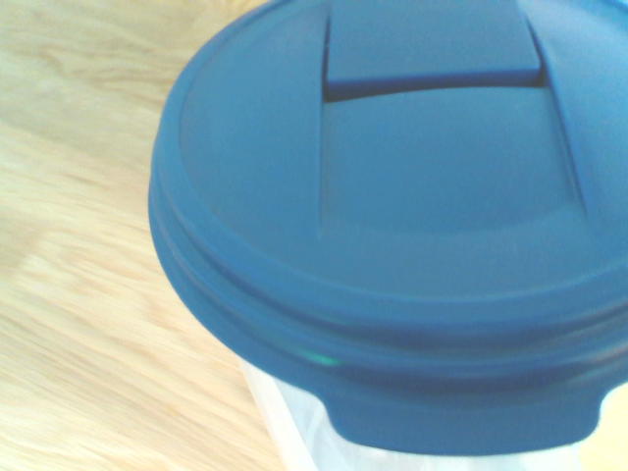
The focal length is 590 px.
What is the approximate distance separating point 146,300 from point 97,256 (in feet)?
0.147

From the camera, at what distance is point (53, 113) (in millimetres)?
423

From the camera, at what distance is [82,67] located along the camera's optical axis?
44.2 centimetres

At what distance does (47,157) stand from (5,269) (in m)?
0.083

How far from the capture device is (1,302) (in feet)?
1.177

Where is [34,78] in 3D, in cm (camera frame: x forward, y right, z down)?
(43.8, -20.4, -11.1)

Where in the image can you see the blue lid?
(392, 217)

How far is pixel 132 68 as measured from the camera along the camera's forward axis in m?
0.441

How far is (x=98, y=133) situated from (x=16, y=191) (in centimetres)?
6.5

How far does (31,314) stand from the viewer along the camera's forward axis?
355mm

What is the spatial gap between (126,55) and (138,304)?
0.199 metres

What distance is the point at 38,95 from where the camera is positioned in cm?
43.0

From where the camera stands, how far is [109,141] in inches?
16.19

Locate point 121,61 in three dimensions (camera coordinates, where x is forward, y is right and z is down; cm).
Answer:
(44.4, -14.4, -12.5)

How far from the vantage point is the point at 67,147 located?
410mm
